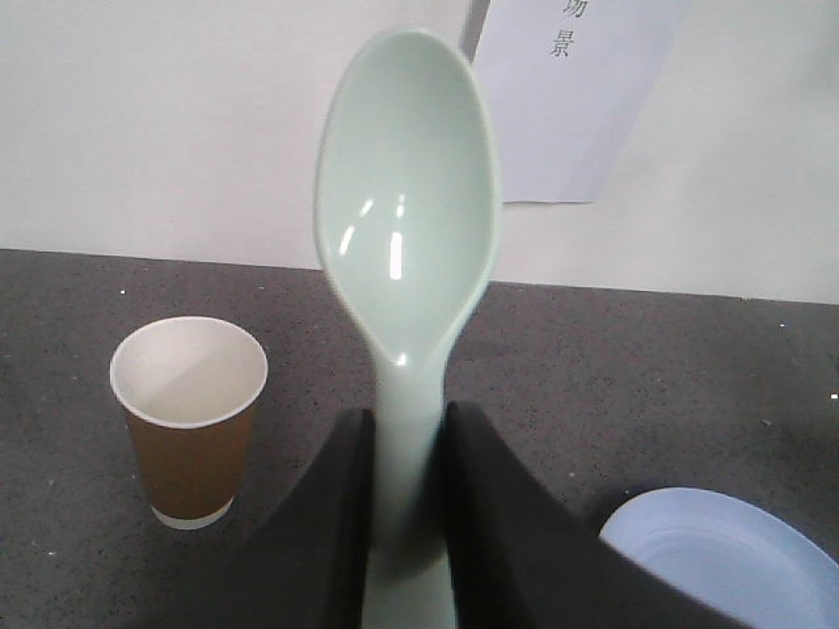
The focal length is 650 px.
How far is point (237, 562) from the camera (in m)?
0.071
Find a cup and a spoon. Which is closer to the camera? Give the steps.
Cup: at (188, 374), depth ≈ 43.4 cm
Spoon: at (409, 195), depth ≈ 13.0 cm
Depths: 13.0 < 43.4
Closer: spoon
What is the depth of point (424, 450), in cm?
11.5
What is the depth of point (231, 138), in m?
0.585
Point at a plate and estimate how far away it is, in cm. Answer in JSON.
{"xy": [712, 544], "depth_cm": 50.5}
